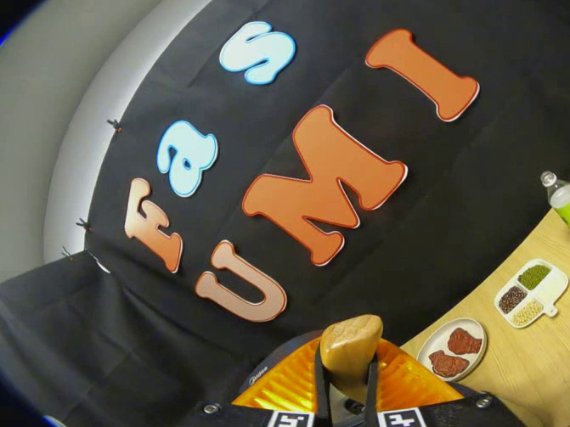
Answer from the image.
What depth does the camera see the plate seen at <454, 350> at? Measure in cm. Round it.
Its depth is about 48 centimeters.
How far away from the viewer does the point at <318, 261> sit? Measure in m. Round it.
It's roughly 0.74 meters from the lens.
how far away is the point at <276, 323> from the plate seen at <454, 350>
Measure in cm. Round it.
It comes to 58 centimeters.
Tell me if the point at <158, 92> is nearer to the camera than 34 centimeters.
no
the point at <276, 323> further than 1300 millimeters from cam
no
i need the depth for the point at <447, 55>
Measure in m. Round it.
Roughly 0.50 meters from the viewpoint.
